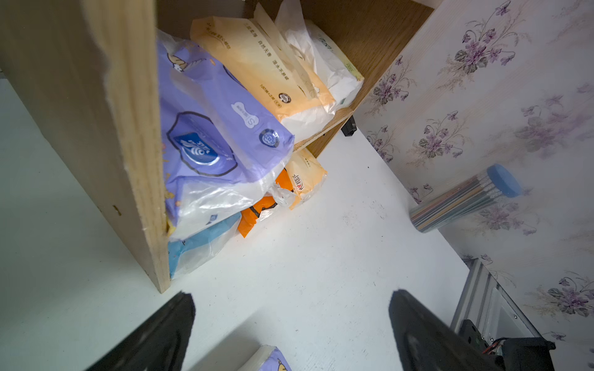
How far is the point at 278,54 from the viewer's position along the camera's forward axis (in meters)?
0.198

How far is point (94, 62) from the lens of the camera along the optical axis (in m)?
0.041

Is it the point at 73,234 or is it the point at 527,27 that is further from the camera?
the point at 527,27

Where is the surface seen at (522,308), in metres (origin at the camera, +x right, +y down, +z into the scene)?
(0.626, 0.320, 0.567)

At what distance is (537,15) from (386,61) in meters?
0.429

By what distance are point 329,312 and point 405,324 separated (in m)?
0.291

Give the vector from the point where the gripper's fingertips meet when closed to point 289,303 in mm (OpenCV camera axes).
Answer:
(-6, 121, 221)

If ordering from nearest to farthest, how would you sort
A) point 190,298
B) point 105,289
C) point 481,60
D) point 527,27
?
1. point 190,298
2. point 105,289
3. point 527,27
4. point 481,60

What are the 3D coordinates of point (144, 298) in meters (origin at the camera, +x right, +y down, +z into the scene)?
(-0.178, 0.128, 0.247)

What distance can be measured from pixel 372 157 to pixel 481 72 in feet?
1.007

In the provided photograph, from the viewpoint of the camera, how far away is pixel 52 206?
0.250 m

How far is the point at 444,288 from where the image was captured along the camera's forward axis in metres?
0.483

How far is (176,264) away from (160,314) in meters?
0.173

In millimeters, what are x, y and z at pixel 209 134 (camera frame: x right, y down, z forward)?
(-52, -28, 128)

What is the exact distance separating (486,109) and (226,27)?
0.628 metres

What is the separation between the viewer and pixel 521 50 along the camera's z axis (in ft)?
1.463

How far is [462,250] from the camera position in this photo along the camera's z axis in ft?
2.081

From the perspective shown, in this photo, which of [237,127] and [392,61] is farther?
[392,61]

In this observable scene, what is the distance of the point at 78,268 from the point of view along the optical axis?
235 millimetres

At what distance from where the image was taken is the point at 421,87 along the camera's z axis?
1.958 feet

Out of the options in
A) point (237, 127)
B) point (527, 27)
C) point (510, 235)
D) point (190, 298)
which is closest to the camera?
point (190, 298)

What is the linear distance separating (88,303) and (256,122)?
0.266 meters

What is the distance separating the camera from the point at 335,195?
0.474m

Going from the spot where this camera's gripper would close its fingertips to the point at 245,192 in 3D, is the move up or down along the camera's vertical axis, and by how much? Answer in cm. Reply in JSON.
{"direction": "up", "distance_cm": 4.5}

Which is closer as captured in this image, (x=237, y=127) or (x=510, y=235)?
(x=237, y=127)

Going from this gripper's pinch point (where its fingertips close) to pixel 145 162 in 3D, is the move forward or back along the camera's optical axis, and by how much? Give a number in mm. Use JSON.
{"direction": "back", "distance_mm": 26}

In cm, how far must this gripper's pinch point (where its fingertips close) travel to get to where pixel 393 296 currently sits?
4.6
